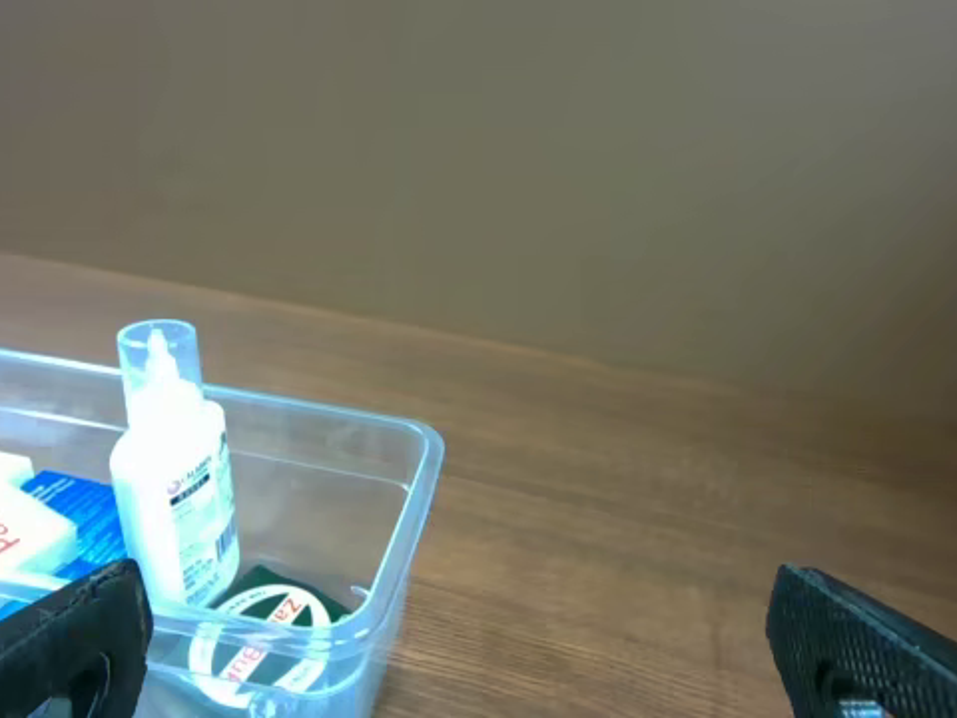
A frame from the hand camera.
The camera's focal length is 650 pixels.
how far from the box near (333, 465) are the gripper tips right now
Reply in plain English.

Around 235 mm, I'd say.

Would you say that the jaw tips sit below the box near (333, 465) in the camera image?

Yes.

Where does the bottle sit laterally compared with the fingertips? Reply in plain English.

It comes to 126 mm to the left.

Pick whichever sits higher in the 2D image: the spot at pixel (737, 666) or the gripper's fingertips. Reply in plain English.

In the 2D image, the gripper's fingertips appear higher than the spot at pixel (737, 666).

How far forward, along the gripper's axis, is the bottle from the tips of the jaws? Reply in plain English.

Roughly 150 mm ahead of the tips.

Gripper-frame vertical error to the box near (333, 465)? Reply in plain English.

Move 110 mm down.

